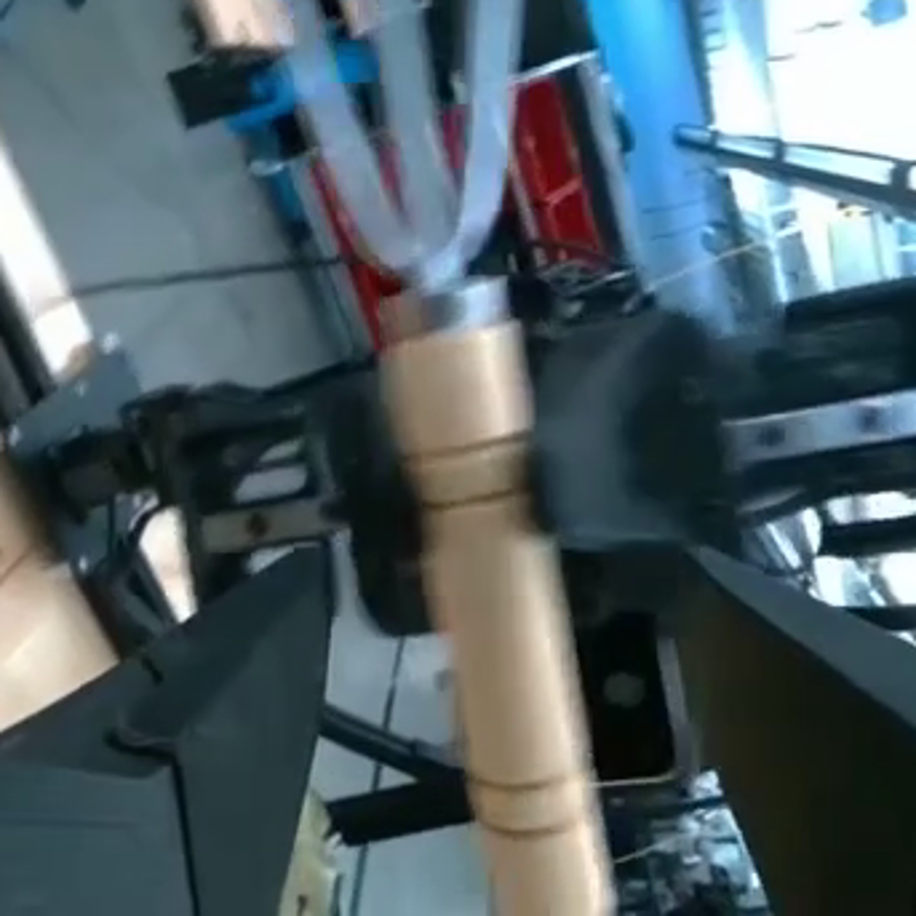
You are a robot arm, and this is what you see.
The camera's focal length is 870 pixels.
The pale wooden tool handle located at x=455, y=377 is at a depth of 12.3 centimeters.
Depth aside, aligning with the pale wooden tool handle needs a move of 0.6 centimeters to the left and 2.2 centimeters up.
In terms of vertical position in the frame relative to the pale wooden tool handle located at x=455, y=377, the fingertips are further down.
